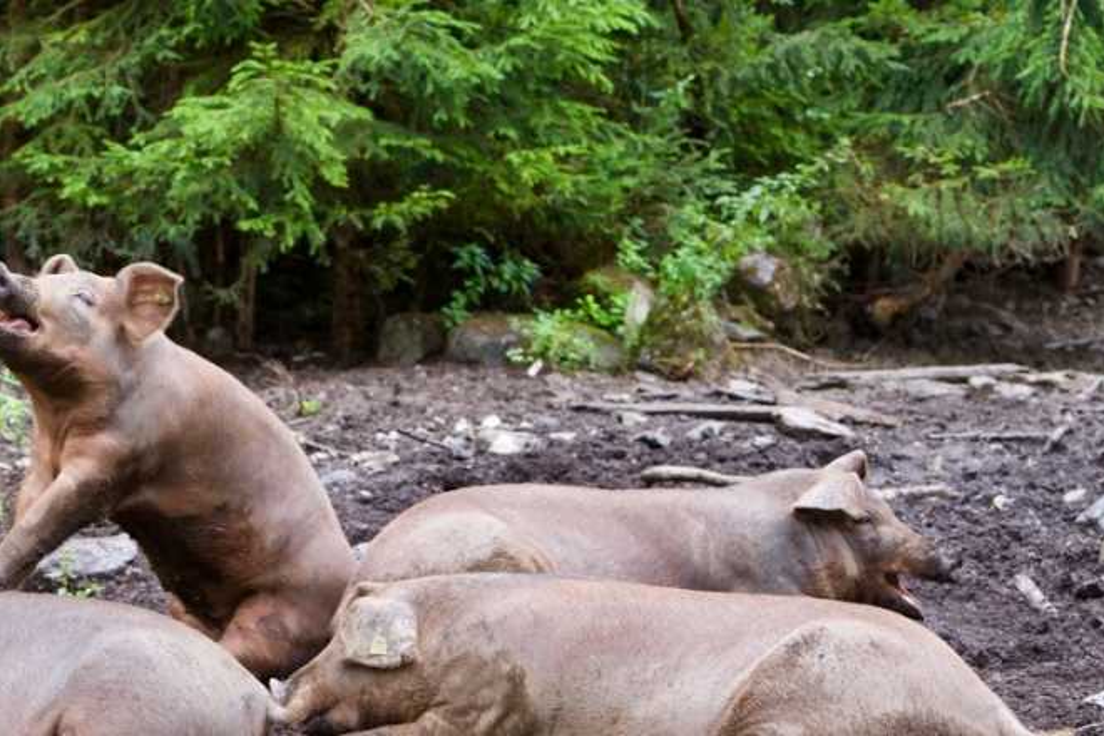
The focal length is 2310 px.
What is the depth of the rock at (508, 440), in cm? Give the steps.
Edge pixels: (485, 442), (539, 442)
True span ~ 24.1 cm
Apparent span = 539 - 485 = 54 px
Distance from the camera = focal length * true span / apparent span = 2310 * 24.1 / 54 = 1030.9 cm
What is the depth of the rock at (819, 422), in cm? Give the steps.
Edge pixels: (775, 417), (852, 430)
True span ~ 36.9 cm
Apparent span = sqrt((852 - 775)**2 + (430 - 417)**2) = 78 px
Distance from the camera = focal length * true span / apparent span = 2310 * 36.9 / 78 = 1092.8 cm
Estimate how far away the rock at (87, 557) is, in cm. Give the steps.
Edge pixels: (36, 566), (140, 553)
True span ~ 36.6 cm
Apparent span = sqrt((140 - 36)**2 + (566 - 553)**2) = 105 px
Distance from the camera = focal length * true span / apparent span = 2310 * 36.6 / 105 = 805.2 cm
